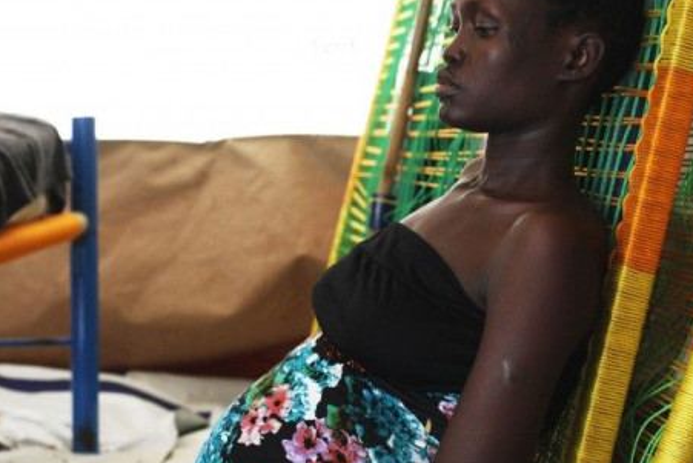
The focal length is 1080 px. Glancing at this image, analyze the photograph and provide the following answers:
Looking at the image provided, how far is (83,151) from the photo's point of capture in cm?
271

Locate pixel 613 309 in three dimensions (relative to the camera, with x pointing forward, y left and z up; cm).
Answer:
(117, -29, -8)

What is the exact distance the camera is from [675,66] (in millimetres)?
1165

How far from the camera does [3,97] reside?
3.27 m

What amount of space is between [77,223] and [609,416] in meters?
1.72

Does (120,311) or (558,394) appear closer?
(558,394)

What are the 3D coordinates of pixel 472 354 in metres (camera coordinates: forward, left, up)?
(1.15, -0.13, -0.13)

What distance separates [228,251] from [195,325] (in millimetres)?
252

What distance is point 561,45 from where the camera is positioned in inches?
46.9

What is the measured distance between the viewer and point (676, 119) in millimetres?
1174

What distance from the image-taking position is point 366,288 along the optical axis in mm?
1192

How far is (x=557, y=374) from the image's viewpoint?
107 cm

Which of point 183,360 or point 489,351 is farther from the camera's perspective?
point 183,360

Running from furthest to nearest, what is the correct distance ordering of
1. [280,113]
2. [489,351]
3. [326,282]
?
1. [280,113]
2. [326,282]
3. [489,351]

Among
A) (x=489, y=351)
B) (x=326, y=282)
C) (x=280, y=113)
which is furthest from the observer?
(x=280, y=113)

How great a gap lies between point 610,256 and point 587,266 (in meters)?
0.13

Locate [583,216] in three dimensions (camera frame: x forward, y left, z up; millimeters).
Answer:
(1170, -253, 16)

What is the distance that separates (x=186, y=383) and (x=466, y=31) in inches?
92.7

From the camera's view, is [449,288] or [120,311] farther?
[120,311]

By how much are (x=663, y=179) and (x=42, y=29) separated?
8.13 feet

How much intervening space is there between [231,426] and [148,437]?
1.68m

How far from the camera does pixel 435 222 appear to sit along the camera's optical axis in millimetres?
1234

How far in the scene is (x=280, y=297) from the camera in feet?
11.0
